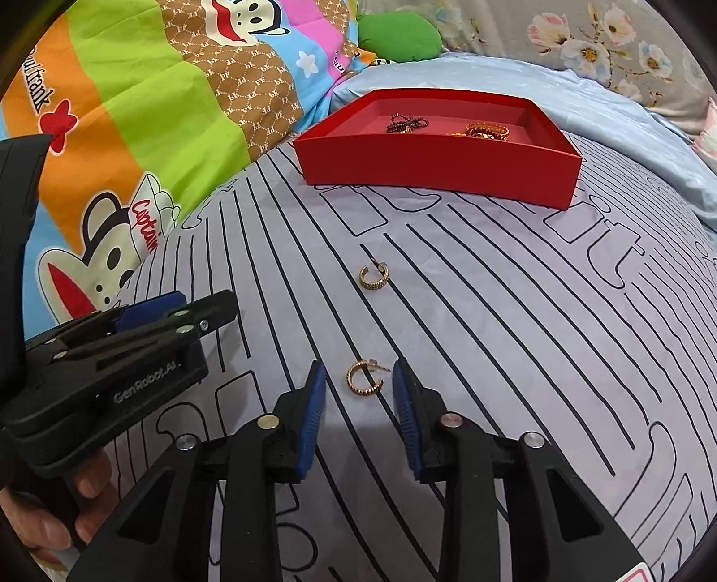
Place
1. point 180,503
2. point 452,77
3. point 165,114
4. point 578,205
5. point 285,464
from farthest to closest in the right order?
point 452,77 → point 165,114 → point 578,205 → point 285,464 → point 180,503

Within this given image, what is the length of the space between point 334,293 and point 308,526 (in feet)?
0.409

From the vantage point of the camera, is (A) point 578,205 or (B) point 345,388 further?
(A) point 578,205

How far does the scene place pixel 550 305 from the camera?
13.0 cm

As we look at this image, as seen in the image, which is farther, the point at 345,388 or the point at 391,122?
the point at 391,122

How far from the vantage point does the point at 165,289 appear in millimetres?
198

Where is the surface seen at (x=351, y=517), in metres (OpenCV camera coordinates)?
(-0.004, 0.088, 0.088)

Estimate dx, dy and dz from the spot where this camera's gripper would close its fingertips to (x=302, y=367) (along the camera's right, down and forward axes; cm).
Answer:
(-3.0, -0.3, 0.7)

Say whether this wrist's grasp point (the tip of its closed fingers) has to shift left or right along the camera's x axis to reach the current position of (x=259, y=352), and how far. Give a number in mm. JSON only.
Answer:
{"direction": "left", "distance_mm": 57}

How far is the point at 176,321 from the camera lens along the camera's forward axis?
91 mm

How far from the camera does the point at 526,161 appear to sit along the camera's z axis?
154 millimetres

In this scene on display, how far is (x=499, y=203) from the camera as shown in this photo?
0.187 m

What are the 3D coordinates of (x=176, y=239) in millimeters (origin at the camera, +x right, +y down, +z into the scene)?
(-196, -66, 246)

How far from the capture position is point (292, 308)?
0.162 meters

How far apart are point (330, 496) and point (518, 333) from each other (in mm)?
118

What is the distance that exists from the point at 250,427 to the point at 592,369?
6.12 inches

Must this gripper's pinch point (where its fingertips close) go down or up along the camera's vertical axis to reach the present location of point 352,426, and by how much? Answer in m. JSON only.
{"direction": "down", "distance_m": 0.019}

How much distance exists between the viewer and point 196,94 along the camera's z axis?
25.1 cm

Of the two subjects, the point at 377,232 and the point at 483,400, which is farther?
the point at 377,232

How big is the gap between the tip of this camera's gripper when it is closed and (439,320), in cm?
4.9

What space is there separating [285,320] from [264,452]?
0.099 metres

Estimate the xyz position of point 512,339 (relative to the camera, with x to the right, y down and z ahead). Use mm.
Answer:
(77, 19, 125)

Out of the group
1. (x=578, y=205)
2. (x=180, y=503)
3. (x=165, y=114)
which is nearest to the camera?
(x=180, y=503)

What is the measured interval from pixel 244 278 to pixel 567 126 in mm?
489

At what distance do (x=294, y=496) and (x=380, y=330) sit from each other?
3.63 inches

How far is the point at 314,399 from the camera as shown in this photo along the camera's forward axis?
9.4cm

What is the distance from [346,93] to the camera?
430 millimetres
